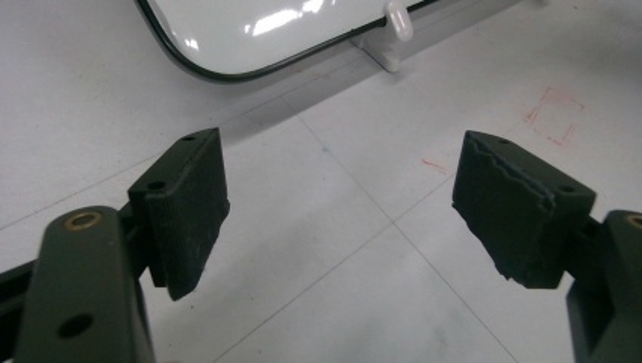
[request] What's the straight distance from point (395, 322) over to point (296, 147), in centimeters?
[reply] roughly 9.2 cm
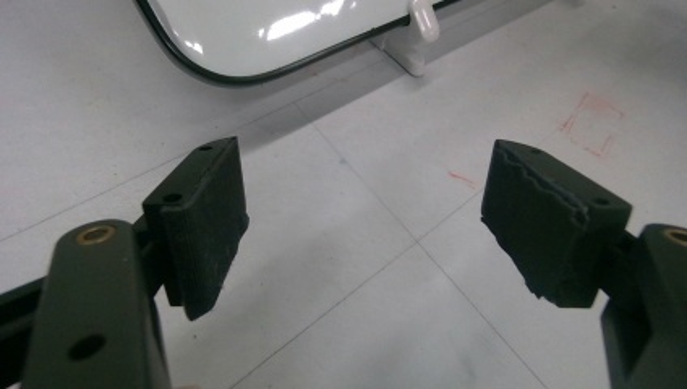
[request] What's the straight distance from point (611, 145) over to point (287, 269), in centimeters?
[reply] roughly 18.6 cm
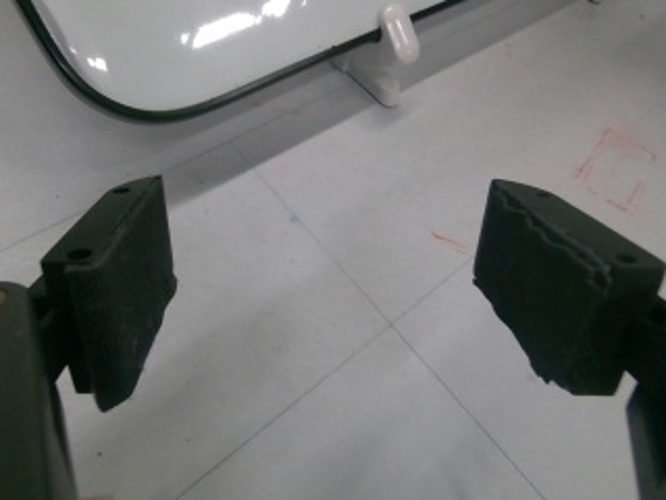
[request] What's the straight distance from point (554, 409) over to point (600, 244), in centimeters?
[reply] roughly 8.6 cm
